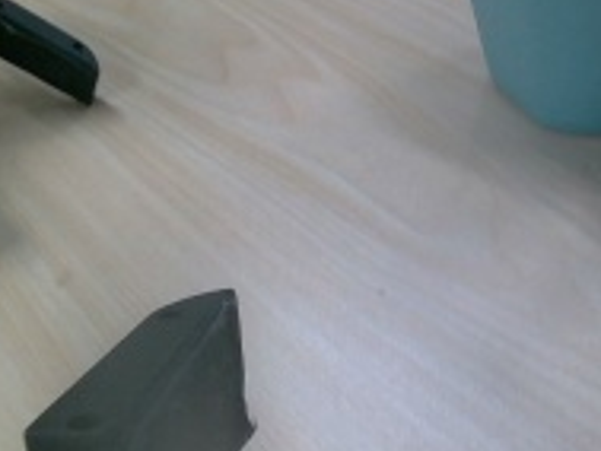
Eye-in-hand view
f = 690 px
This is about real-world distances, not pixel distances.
For the log: distance between the spot at 580,443 and the spot at 414,65?
approx. 15.0 centimeters
Guess how far the spot at 526,1 is from the lens.
approx. 17.5 centimeters
Tell me how far into the scene the spot at 414,65 sits, measured from the camera.
approx. 24.7 centimeters
What's the depth of the spot at 122,223 in this frame?
approx. 23.6 centimeters
Let me know the depth of the spot at 580,443.
approx. 14.2 centimeters
is the spot at 583,87 nearer to camera compared to the spot at 68,249
(Y/N)
Y
Give me the range from the camera to the spot at 545,68.
approx. 18.8 centimeters
